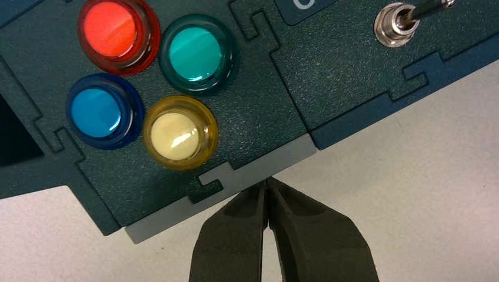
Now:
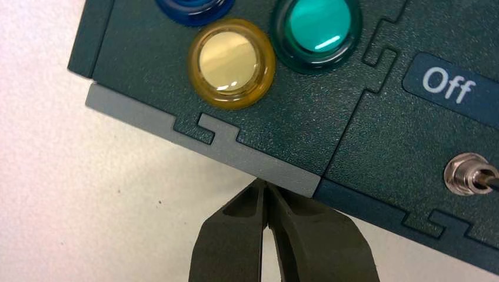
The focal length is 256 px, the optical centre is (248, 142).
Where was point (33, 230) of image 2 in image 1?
out of view
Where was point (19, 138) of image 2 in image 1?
out of view
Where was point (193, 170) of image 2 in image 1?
hidden
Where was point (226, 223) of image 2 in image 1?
on the gripper
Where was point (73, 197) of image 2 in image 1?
out of view
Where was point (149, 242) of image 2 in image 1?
hidden
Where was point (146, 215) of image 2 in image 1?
hidden
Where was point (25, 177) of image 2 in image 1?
out of view
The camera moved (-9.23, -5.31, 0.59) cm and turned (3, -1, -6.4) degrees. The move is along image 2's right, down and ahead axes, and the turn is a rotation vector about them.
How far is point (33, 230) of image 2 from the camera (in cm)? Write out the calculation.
Same point in image 1: out of view, so can't triangulate
Depth ≈ 21.0 cm
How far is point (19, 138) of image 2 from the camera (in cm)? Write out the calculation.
Same point in image 1: out of view, so can't triangulate
Depth ≈ 19.8 cm
